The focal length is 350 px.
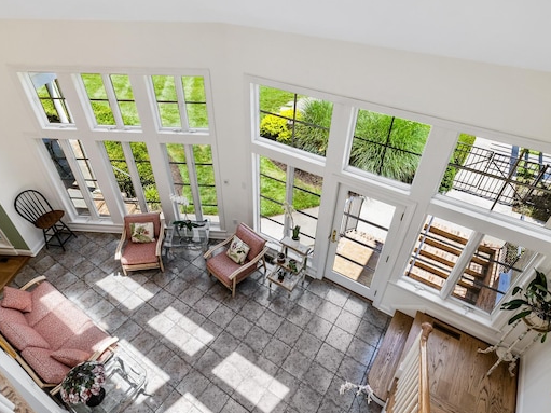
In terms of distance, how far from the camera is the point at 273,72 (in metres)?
4.51

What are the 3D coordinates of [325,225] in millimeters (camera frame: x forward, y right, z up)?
(5629, 784, -307)

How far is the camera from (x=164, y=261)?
648 cm

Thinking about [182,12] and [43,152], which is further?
[43,152]

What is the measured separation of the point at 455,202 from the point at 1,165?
23.1ft

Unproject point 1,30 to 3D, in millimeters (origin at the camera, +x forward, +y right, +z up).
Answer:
(4705, -3771, 2419)

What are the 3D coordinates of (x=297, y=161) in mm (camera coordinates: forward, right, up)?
(5237, 315, 676)

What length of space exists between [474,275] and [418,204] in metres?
1.39

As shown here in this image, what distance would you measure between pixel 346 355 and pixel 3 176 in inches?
250

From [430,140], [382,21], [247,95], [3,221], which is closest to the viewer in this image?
[382,21]

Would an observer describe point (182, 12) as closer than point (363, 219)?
Yes

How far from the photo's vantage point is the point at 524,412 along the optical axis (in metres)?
4.09

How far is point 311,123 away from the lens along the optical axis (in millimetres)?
4927

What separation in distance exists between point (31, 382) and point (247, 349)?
2679mm

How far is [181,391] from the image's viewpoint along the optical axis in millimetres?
4734

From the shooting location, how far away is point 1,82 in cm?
522

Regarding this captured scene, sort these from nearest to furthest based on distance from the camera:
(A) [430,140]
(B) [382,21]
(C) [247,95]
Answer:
(B) [382,21]
(A) [430,140]
(C) [247,95]

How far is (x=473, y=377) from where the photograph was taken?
15.2 ft

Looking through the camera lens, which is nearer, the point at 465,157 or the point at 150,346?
the point at 465,157

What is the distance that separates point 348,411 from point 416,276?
7.00ft

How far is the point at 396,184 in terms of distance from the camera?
467cm

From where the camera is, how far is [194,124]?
5.67m

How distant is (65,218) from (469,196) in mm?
7094
